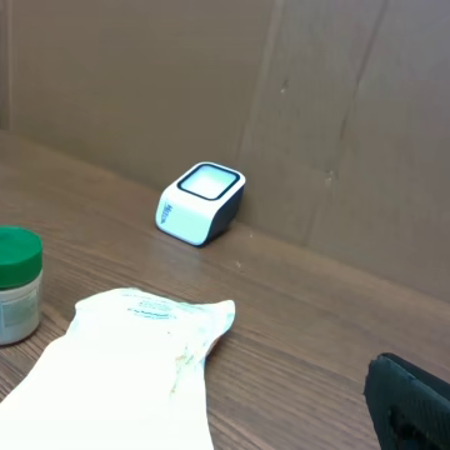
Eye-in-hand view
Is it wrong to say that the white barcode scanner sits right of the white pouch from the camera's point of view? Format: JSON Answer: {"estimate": "no"}
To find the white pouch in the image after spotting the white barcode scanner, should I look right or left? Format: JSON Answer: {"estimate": "left"}
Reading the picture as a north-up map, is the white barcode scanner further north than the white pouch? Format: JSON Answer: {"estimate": "yes"}
